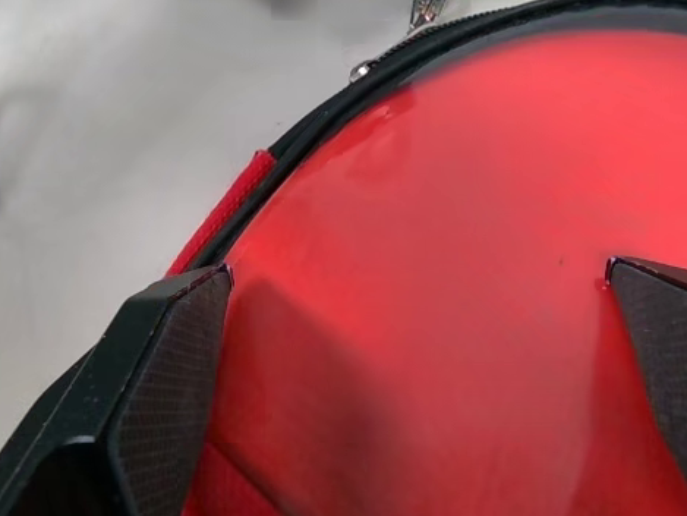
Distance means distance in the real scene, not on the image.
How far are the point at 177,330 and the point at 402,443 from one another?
0.135ft

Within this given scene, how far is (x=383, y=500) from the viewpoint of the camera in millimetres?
90

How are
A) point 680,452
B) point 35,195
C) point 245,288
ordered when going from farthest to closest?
point 35,195 → point 245,288 → point 680,452

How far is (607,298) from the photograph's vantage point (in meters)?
0.102

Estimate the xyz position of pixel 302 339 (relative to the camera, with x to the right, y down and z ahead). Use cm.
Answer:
(-0.7, 1.4, 10.2)

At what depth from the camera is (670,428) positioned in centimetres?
8.1

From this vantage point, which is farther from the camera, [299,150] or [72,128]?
[72,128]

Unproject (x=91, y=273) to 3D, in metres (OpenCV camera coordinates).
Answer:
(-0.058, 0.003, 0.135)

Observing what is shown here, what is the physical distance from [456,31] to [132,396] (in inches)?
3.99

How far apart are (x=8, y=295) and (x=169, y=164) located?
0.048m

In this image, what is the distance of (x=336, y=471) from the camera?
92 mm

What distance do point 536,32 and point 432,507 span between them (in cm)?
10.1

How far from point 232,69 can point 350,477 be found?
11.7 centimetres

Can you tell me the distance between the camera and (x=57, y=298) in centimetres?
13.3

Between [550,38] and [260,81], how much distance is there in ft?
0.253

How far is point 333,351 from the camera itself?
101 millimetres

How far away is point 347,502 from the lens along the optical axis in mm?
90

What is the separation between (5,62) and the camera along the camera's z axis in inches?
6.87

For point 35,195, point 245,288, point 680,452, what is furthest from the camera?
point 35,195

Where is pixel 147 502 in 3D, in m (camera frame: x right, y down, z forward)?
(-0.022, 0.028, 0.067)

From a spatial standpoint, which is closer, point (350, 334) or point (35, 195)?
point (350, 334)

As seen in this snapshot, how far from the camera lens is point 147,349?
0.069m

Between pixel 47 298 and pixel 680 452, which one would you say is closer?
pixel 680 452
